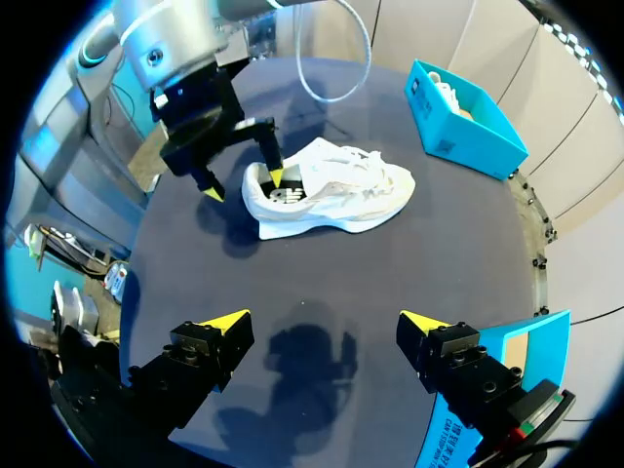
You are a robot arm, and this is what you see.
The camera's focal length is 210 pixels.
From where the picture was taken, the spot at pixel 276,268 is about 31.5 cm away.
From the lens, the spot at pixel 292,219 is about 28.5 cm away.
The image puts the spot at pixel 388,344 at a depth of 28.1 cm.
